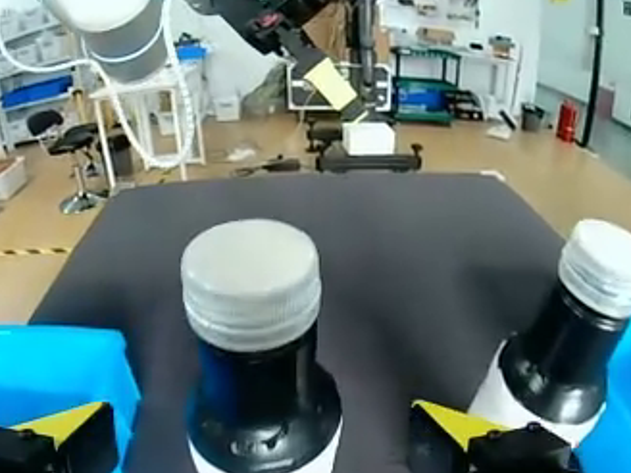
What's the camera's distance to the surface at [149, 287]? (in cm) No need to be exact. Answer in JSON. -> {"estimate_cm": 41}
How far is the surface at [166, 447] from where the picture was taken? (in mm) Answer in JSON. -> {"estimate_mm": 248}
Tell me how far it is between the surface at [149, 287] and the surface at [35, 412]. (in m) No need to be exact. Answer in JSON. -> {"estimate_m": 0.19}
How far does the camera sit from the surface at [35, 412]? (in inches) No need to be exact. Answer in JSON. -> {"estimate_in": 10}
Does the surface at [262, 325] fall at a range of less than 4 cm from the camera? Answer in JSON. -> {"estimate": false}
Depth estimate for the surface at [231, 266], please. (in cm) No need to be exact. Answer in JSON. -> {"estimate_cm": 10}
